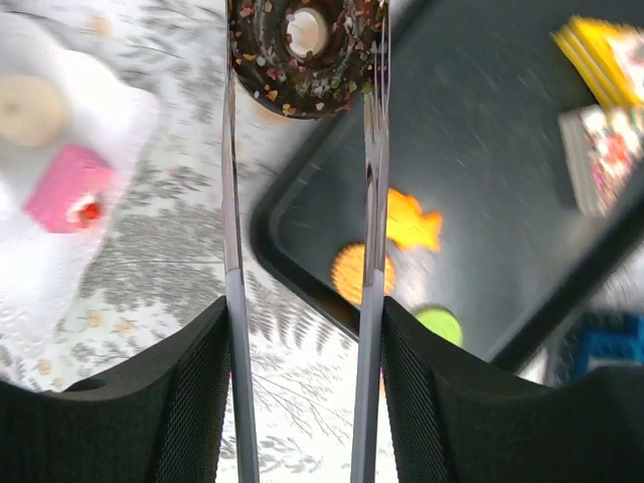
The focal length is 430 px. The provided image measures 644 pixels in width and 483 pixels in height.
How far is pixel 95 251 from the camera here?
13.91 inches

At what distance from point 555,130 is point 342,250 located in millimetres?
184

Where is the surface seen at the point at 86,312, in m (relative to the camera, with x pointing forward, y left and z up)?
(0.373, 0.207, -0.062)

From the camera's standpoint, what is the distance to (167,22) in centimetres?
33.8

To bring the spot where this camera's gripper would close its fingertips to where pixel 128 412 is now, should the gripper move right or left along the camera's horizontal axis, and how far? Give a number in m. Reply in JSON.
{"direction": "left", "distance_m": 0.021}

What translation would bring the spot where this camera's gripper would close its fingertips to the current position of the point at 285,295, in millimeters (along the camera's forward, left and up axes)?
(209, 26, -24)

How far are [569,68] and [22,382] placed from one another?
1.729ft

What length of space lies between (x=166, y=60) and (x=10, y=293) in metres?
0.239

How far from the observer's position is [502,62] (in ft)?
1.061

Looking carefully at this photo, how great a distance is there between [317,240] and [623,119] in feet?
0.745

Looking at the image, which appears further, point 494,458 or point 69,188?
point 69,188

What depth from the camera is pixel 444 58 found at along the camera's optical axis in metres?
0.326

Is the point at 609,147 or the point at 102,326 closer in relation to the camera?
the point at 609,147

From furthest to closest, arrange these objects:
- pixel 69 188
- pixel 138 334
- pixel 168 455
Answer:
pixel 138 334, pixel 69 188, pixel 168 455

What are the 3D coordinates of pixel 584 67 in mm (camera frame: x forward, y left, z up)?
(309, -187, 124)

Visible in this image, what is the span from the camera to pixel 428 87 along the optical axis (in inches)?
12.97

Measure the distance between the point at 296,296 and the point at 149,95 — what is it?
20.2cm

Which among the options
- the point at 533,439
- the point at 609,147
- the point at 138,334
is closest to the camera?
the point at 533,439

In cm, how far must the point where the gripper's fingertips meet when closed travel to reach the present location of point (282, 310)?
21.6

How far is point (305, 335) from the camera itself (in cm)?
36.0

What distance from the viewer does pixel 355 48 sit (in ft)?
0.466

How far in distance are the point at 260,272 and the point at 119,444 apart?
11.95 inches

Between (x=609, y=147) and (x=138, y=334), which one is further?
(x=138, y=334)

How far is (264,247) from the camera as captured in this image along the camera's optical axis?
0.338 m

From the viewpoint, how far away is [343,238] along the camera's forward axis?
1.139ft

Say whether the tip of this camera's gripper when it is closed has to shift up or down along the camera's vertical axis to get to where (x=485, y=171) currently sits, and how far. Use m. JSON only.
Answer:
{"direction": "up", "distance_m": 0.074}

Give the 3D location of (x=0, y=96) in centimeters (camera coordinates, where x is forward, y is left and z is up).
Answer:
(32.6, 24.7, 11.1)
